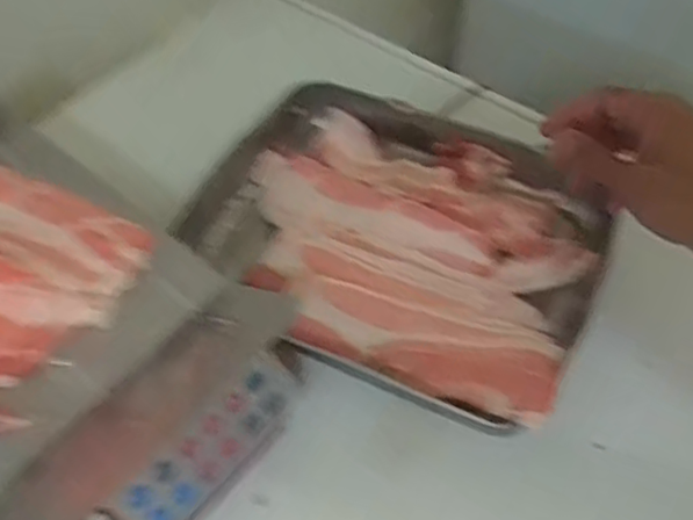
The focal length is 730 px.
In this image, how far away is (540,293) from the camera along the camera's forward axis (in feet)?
1.79

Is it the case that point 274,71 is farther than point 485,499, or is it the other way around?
point 274,71

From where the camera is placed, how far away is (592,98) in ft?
1.56

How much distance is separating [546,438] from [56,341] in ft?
1.05

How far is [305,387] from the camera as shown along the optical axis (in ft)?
1.58

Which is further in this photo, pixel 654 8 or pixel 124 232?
pixel 654 8

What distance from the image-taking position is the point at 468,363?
0.50m

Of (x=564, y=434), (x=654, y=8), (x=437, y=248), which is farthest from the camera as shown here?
(x=654, y=8)

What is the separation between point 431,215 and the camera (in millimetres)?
569

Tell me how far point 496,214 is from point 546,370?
15.5cm

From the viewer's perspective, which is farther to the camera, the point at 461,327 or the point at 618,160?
the point at 461,327

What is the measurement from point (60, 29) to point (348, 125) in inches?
12.96

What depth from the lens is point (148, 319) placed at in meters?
0.44

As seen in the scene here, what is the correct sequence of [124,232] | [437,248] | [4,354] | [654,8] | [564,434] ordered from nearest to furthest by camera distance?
[4,354], [124,232], [564,434], [437,248], [654,8]

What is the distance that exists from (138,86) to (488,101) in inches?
14.30

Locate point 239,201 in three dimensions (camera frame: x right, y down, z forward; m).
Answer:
(-0.090, -0.049, 0.611)

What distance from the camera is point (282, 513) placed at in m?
0.47

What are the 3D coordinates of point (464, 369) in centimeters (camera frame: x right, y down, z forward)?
(8.1, 7.5, 49.5)

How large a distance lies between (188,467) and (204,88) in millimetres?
458

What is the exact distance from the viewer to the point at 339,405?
0.48 m

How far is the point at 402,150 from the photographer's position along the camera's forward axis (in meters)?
0.63

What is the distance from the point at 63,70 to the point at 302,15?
0.824 feet

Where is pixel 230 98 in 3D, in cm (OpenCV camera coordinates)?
(-12.4, -17.2, 77.5)
